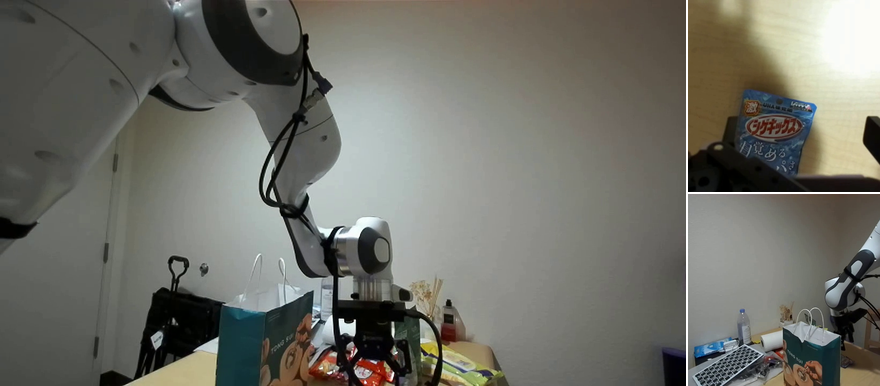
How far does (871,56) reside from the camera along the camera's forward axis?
0.275 m

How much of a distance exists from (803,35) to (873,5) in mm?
82

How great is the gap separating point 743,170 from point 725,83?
0.644ft

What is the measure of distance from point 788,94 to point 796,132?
0.047 metres

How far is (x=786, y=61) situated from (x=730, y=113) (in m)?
0.092

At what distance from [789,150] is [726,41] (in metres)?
0.149

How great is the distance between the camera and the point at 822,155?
0.938 ft

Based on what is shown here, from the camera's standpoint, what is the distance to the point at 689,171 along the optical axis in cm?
10.2

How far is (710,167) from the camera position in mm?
107

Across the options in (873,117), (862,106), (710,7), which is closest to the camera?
(873,117)

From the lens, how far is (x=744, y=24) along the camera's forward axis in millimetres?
265

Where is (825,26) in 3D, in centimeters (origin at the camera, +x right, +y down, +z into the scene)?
(4.6, -7.9, 26.9)

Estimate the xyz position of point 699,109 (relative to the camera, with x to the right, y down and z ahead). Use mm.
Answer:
(-104, 17, 274)

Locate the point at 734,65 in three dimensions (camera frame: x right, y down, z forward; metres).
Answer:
(-0.059, -0.036, 0.270)

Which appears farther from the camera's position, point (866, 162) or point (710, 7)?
point (866, 162)

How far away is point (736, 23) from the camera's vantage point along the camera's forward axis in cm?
26.5

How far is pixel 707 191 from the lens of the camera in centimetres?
11.2

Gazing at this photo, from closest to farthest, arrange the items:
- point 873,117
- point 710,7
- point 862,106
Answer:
point 873,117 < point 710,7 < point 862,106

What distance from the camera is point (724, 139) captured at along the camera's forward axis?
0.123 meters

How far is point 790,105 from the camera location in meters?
0.269

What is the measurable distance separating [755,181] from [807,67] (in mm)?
204

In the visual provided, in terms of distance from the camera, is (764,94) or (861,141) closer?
(764,94)

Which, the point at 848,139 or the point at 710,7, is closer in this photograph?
the point at 710,7
